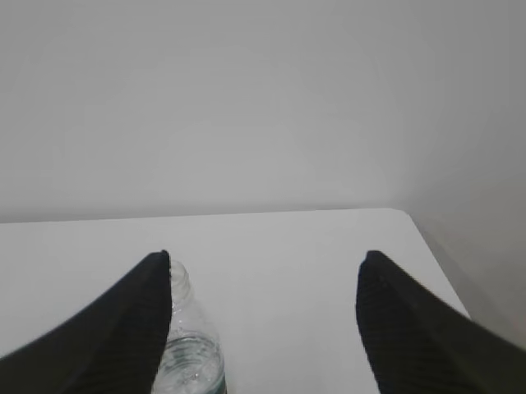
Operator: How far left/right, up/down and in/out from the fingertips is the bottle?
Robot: Left by 4 cm, down by 15 cm, forward by 10 cm
